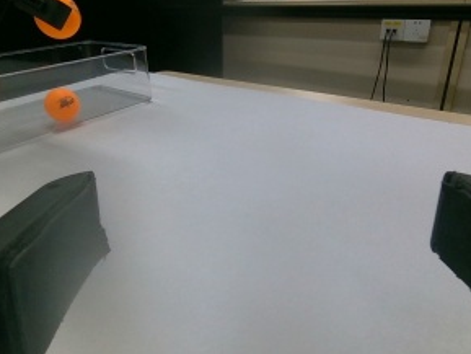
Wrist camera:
the orange ball at column 61, row 101 measured width	3.9 centimetres
distance camera to the orange ball at column 61, row 101	40.5 centimetres
